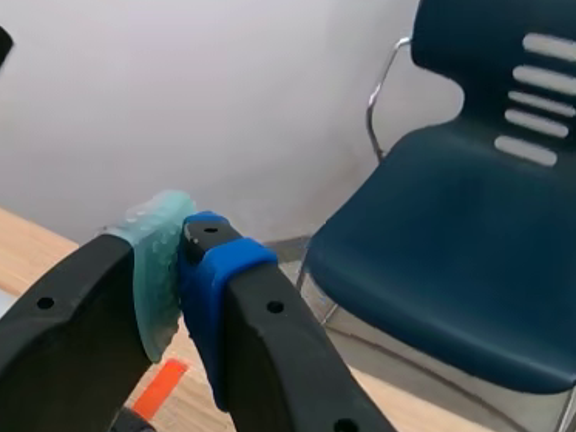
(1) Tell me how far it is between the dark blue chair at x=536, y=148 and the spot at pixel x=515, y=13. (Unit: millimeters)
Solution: My estimate is 271 millimetres.
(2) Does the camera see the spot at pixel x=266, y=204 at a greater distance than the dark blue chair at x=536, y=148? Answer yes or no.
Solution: yes
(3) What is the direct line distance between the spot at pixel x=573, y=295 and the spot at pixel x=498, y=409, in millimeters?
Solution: I get 408 millimetres.
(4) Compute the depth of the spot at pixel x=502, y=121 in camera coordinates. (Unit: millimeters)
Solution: The depth is 1145 millimetres.
